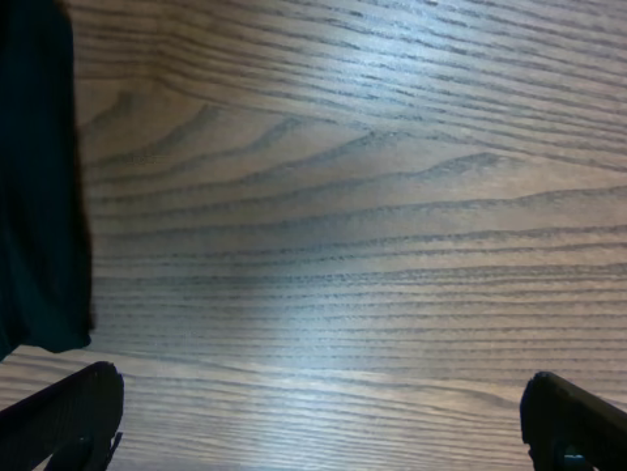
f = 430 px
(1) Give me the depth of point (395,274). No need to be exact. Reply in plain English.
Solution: Point (395,274) sits 19 centimeters from the camera.
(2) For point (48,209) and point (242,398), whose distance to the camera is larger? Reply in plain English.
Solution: Checking point (48,209) against point (242,398), the farther from the camera turns out to be point (242,398).
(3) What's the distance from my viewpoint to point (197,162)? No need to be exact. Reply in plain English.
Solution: Seen from the camera, point (197,162) lies at a depth of 17 centimeters.
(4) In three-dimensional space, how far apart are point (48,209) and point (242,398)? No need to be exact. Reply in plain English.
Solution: distance from point (48,209) to point (242,398) is roughly 13 centimeters
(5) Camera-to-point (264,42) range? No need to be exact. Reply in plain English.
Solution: In this image, the depth of point (264,42) is roughly 15 centimeters.
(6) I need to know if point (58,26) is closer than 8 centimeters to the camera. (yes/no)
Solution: no
